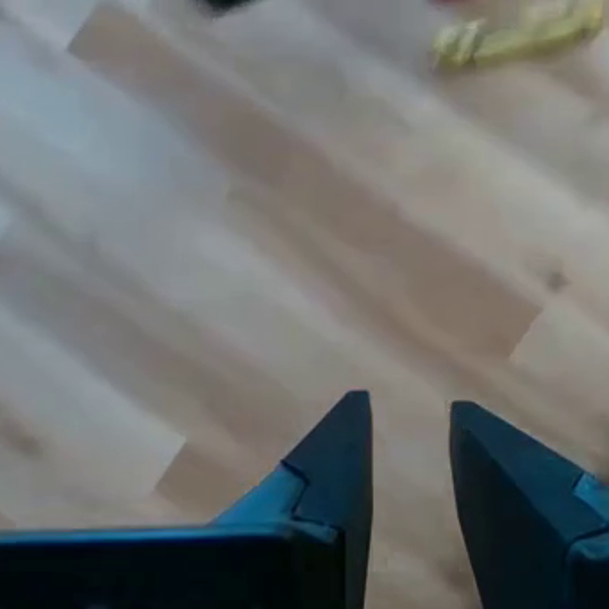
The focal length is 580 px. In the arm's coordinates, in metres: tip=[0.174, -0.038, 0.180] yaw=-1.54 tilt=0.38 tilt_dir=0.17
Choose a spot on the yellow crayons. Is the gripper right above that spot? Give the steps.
Yellow crayons: pixel (520, 36)
Going straight down, the gripper lands at: (410, 364)
Gap right in the picture ≈ 0.058 m
Gap up in the picture ≈ 0.174 m
Picture right, in the arm's axes = (cos(yaw), sin(yaw)) = (cos(-1.54), sin(-1.54)) = (0.031, -1.000)
Picture up, in the arm's axes = (-sin(yaw), cos(yaw)) = (1.000, 0.031)
Move = gap right * picture right + gap up * picture up = 0.058 * (0.031, -1.000) + 0.174 * (1.000, 0.031) = (0.176, -0.053) m
New position = tip + move = (0.174, -0.038) + (0.176, -0.053) = (0.350, -0.091) m
Length of the move = sqrt(0.176^2 + (-0.053)^2) = 0.184 m
Lined up (within 0.02 m)? 0.184 >= 0.02, so no
